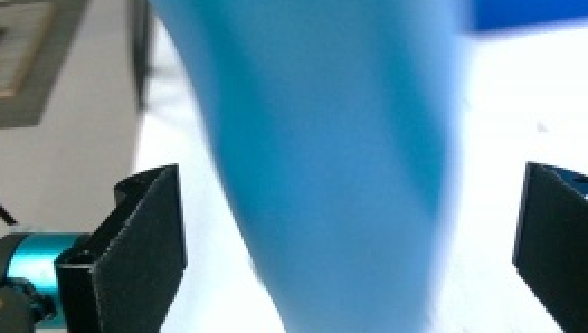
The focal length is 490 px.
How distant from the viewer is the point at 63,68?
1.587 m

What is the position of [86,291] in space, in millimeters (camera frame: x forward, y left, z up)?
(67, 29, -17)

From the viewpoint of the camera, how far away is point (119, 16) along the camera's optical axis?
1.719 m

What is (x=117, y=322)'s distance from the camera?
0.242 ft

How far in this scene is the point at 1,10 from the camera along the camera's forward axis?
1864 millimetres

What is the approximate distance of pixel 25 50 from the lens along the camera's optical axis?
1676 mm

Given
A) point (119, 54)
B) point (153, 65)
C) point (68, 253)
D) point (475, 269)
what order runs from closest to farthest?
point (68, 253) → point (475, 269) → point (153, 65) → point (119, 54)

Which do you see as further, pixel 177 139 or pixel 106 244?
pixel 177 139

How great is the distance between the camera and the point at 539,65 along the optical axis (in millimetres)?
324

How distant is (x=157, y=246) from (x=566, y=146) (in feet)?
0.878

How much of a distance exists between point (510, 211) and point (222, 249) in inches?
6.31

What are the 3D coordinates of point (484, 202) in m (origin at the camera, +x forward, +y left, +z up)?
(0.268, -0.105, -0.020)

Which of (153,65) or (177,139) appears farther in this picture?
(153,65)

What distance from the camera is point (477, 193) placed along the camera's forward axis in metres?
0.273

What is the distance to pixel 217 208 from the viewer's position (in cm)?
29.1

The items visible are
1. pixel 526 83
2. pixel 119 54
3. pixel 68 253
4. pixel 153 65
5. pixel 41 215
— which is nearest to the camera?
pixel 68 253

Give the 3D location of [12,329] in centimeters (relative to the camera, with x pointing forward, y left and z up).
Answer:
(5.9, 3.4, -2.0)

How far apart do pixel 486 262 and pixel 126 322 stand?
213 millimetres

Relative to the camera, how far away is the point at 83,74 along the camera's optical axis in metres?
1.549

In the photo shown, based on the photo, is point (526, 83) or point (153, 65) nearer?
point (526, 83)

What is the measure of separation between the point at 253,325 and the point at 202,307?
30mm

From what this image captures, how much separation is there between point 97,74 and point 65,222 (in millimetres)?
549
